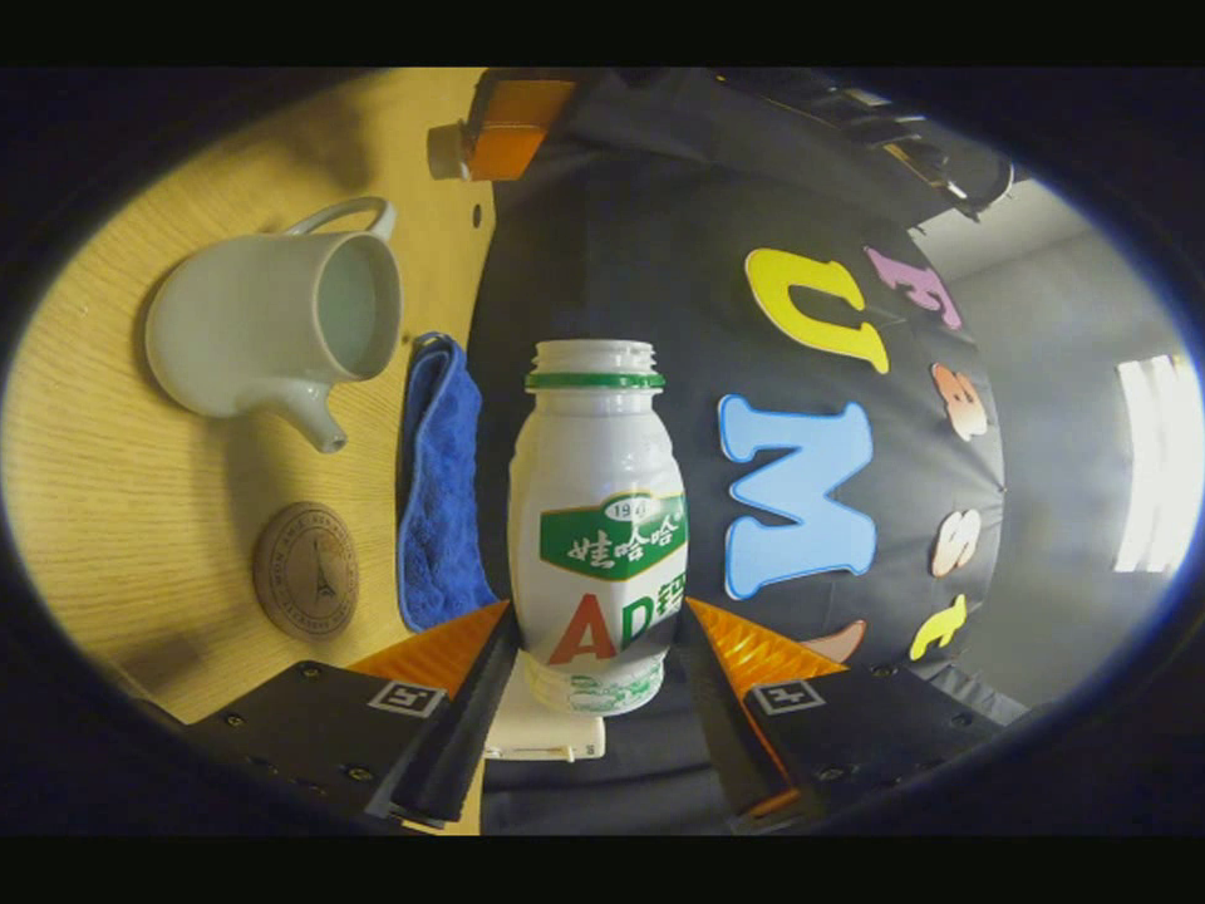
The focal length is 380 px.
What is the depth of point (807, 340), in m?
0.524
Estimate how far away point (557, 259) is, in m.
0.503
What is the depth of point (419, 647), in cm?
10.2
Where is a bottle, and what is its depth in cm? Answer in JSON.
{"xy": [595, 475], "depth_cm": 10.1}
